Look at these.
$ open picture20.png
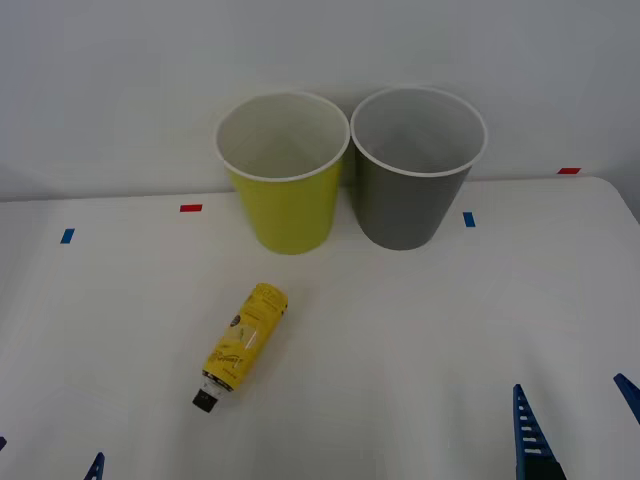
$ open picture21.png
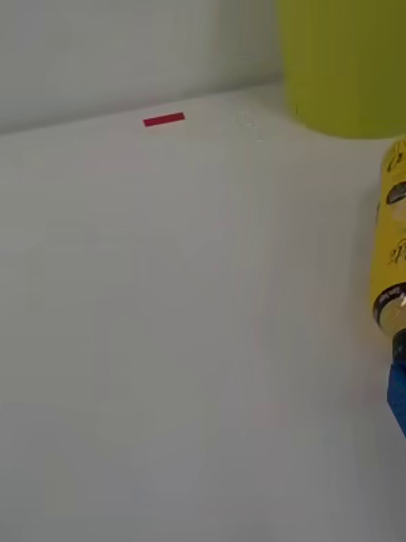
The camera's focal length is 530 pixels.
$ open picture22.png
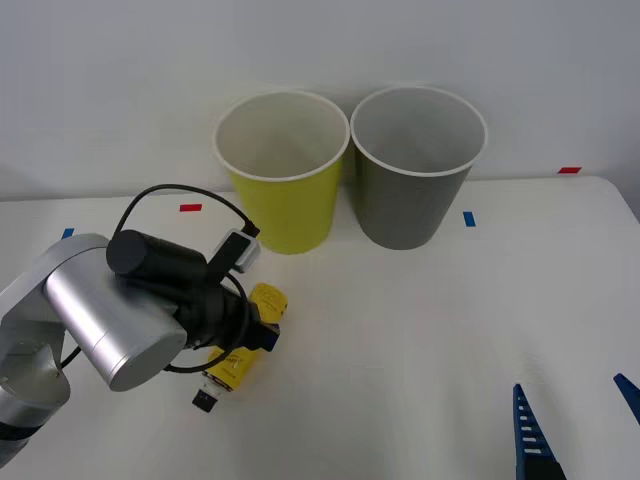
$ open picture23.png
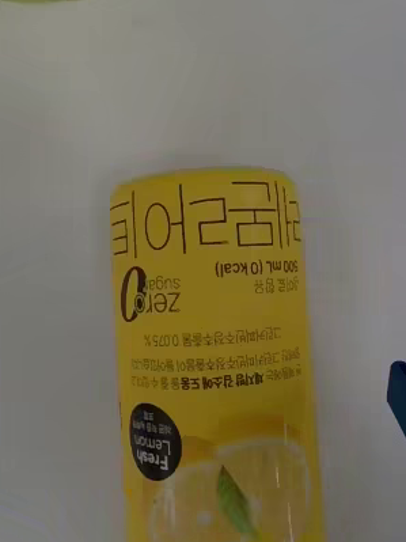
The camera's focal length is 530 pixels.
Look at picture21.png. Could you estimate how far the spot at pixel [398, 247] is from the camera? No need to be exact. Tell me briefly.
Somewhere near 314 millimeters.
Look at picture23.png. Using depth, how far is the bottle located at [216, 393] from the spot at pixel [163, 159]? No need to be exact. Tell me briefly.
103 millimeters
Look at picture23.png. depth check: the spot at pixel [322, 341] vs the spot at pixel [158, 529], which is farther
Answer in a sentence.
The spot at pixel [322, 341] is deeper.
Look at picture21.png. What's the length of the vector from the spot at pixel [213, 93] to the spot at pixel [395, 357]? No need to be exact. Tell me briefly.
Around 440 millimeters, point to point.
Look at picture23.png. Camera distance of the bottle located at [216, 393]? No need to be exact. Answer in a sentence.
It's roughly 150 millimeters from the lens.
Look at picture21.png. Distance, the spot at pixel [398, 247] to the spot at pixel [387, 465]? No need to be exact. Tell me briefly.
Around 119 millimeters.
